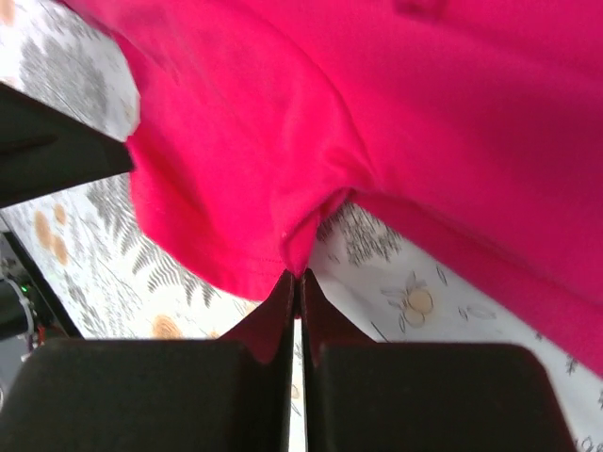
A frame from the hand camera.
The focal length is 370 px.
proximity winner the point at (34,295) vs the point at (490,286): point at (490,286)
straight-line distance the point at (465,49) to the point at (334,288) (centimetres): 10.4
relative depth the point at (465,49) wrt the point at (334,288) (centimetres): -5.9
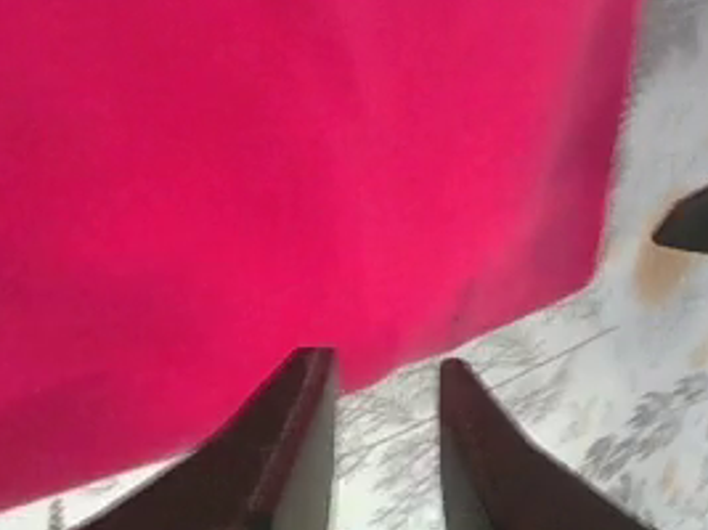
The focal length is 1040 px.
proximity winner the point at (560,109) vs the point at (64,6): point at (64,6)
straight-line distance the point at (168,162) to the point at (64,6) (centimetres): 3.8
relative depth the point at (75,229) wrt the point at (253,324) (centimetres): -3.8
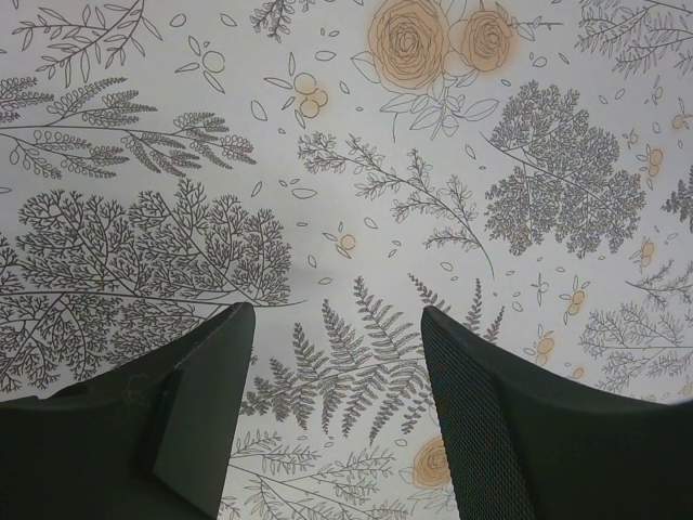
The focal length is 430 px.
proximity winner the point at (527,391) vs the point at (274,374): point at (527,391)
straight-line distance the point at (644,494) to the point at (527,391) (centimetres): 2.9
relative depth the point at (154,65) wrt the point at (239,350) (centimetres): 2.3
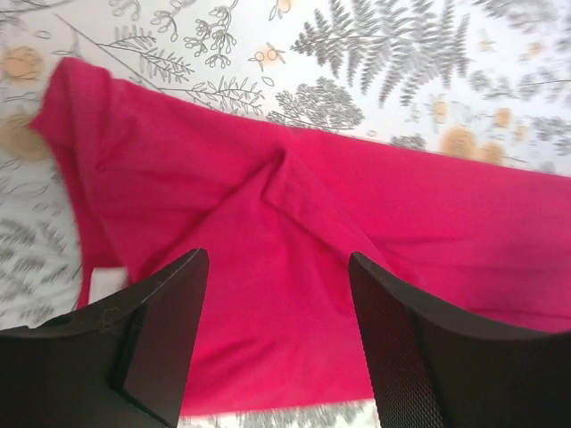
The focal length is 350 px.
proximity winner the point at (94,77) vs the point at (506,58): point at (94,77)
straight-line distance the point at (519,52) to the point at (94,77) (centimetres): 34.3
